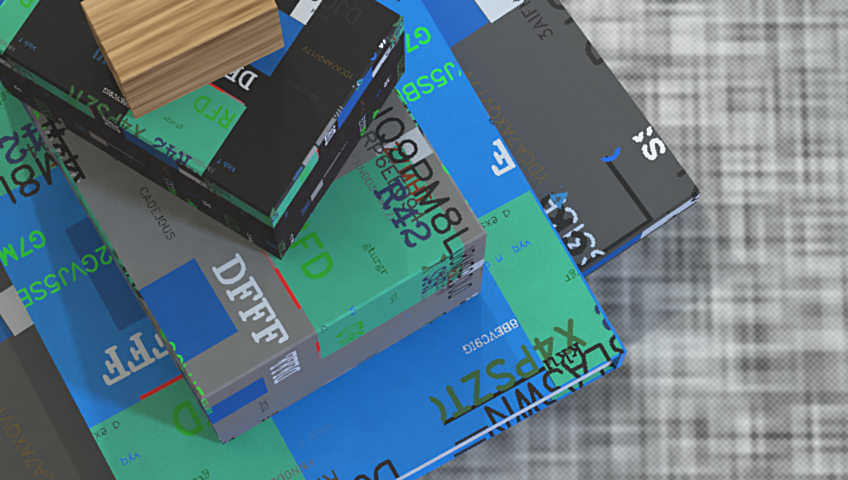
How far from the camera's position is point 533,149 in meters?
0.806

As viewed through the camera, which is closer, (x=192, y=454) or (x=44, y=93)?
(x=44, y=93)

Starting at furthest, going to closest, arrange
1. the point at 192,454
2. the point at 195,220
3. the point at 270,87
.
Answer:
1. the point at 192,454
2. the point at 195,220
3. the point at 270,87

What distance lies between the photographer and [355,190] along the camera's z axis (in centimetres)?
69.5

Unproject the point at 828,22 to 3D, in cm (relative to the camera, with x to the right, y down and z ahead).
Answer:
(13.6, -7.3, 83.1)

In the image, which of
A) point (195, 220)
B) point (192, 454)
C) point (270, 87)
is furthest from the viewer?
point (192, 454)

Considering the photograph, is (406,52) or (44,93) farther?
(406,52)

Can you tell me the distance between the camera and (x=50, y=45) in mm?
653

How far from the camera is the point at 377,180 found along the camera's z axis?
0.696m

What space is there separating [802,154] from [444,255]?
179 millimetres

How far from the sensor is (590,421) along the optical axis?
0.799 m

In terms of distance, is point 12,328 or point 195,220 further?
point 12,328

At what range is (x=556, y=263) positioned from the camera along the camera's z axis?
2.530ft

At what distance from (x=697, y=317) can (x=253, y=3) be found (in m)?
0.243

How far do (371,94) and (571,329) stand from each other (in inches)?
5.05

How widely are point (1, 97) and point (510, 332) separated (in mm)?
178

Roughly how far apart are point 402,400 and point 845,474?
0.148 metres

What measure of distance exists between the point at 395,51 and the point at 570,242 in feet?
0.484

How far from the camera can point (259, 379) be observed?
699 millimetres

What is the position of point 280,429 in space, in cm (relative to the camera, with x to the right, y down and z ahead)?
(-4.4, 5.8, 75.9)

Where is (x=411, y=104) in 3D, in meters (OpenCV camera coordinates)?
(-0.004, -0.043, 0.783)

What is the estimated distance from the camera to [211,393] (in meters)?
0.682

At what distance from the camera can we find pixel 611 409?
800 mm
